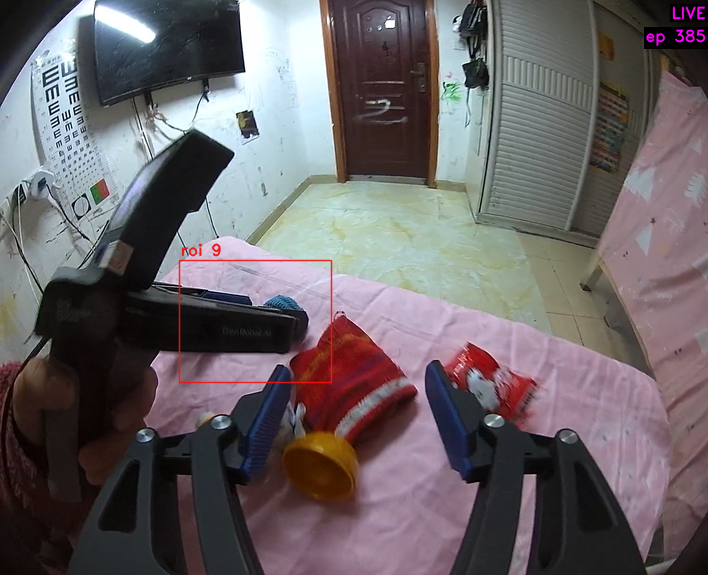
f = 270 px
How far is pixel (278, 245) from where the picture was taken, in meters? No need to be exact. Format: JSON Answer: {"result_m": 1.7}
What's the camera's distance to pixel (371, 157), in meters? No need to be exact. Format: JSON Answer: {"result_m": 2.2}
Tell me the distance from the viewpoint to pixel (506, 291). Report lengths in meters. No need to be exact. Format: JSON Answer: {"result_m": 1.3}
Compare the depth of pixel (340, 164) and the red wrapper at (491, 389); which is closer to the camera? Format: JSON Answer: {"result": "red wrapper at (491, 389)"}
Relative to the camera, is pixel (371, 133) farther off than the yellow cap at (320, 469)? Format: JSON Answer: {"result": true}
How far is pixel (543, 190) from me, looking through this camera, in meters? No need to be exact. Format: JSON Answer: {"result_m": 1.4}
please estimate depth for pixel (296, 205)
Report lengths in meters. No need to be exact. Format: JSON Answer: {"result_m": 2.1}
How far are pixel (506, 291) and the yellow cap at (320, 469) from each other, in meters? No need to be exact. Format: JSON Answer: {"result_m": 1.4}
